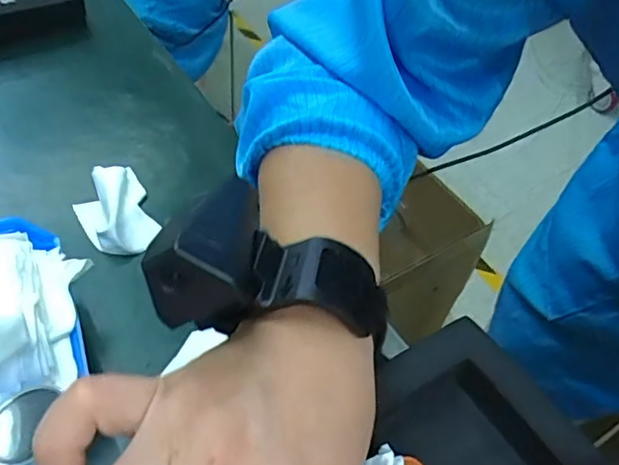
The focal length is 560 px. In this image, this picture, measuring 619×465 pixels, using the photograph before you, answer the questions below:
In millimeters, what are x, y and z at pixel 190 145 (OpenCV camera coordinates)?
(-113, -83, 534)

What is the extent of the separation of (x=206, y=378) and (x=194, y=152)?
0.369m

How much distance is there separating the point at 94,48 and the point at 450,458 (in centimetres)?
52.0

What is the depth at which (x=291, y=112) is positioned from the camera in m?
0.281

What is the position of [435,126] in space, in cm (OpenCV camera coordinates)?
(6.8, -5.7, 30.3)

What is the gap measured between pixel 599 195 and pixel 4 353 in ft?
1.595

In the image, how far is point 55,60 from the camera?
55.9 cm

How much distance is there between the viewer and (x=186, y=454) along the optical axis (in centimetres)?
16.5

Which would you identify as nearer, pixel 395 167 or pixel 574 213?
pixel 395 167

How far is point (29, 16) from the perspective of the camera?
0.566m

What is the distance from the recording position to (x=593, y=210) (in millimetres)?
512

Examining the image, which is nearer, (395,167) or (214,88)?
(395,167)

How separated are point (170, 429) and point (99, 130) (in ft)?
1.317

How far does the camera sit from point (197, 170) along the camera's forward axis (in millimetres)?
512

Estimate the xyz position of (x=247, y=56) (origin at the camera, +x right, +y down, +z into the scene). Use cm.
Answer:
(-14.2, -40.1, 128.0)

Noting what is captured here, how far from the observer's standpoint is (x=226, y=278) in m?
0.189

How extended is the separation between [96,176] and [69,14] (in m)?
0.233

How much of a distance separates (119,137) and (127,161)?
3.8 cm

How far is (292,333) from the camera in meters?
0.207

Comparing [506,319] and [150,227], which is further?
[506,319]

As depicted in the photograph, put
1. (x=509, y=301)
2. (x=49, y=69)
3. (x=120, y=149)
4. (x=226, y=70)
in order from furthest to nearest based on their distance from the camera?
(x=226, y=70), (x=509, y=301), (x=49, y=69), (x=120, y=149)

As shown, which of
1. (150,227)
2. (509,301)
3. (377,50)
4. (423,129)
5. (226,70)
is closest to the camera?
(377,50)

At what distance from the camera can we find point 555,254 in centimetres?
57.6
